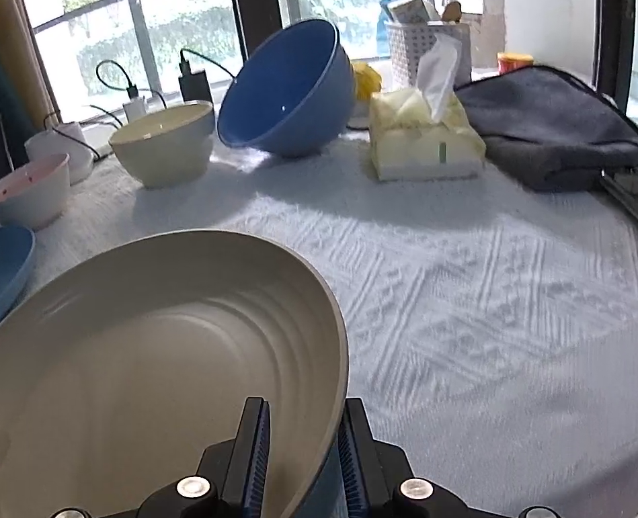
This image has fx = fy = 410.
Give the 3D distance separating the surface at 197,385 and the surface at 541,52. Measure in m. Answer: 2.629 m.
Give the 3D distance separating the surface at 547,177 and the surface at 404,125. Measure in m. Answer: 0.129 m.
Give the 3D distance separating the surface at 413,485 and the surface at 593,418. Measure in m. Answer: 0.140 m.
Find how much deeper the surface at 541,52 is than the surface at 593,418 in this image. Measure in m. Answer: 1.834 m.
